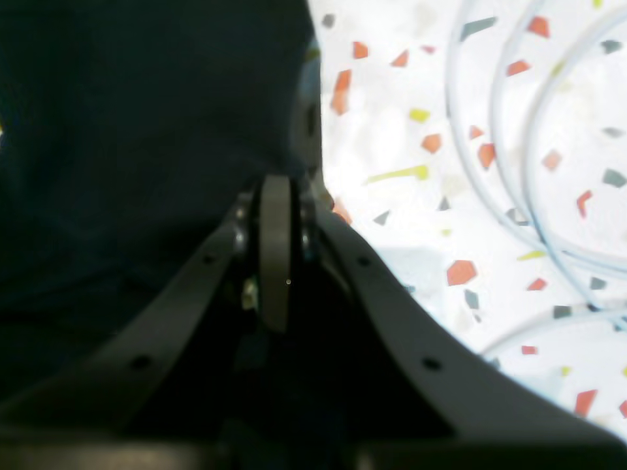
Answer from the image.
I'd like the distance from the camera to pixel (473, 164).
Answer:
Approximately 17.3 centimetres.
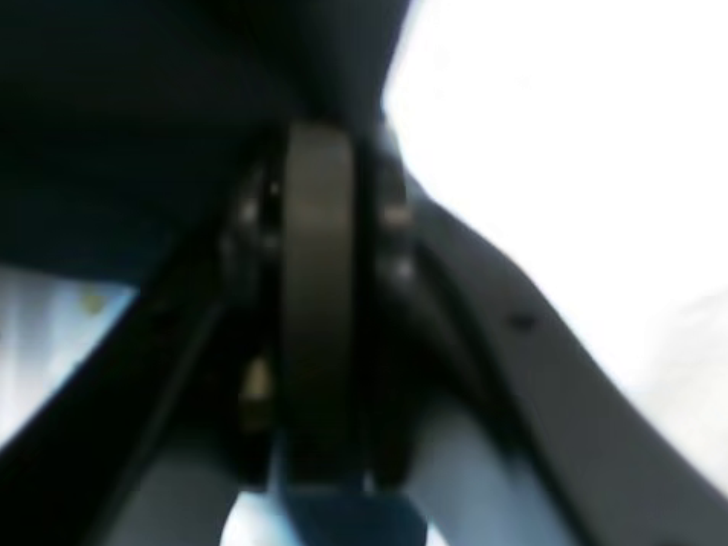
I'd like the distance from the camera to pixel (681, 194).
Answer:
Approximately 22.3 centimetres.
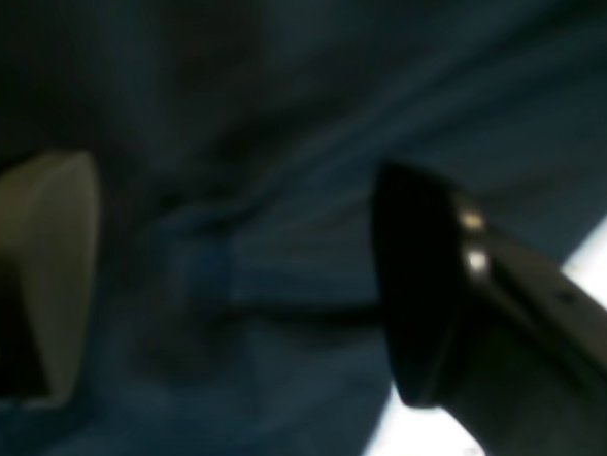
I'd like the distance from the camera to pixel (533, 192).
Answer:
Approximately 22.8 centimetres.
